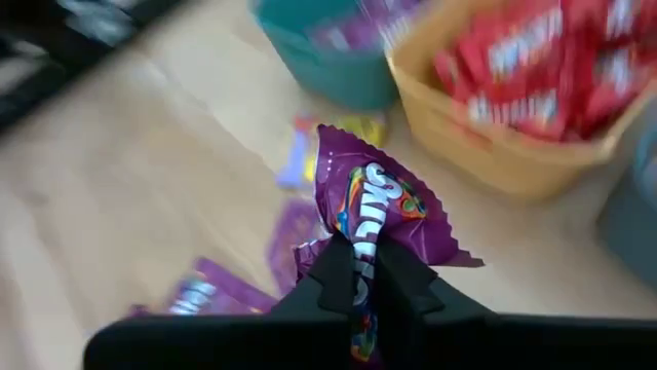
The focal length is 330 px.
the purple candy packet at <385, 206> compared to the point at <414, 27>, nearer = The purple candy packet at <385, 206>.
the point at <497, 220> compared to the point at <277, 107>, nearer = The point at <497, 220>.
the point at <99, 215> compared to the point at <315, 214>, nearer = The point at <315, 214>.
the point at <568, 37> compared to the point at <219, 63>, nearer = The point at <568, 37>.
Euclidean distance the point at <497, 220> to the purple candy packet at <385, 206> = 7 in.
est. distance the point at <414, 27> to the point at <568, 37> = 4 in.
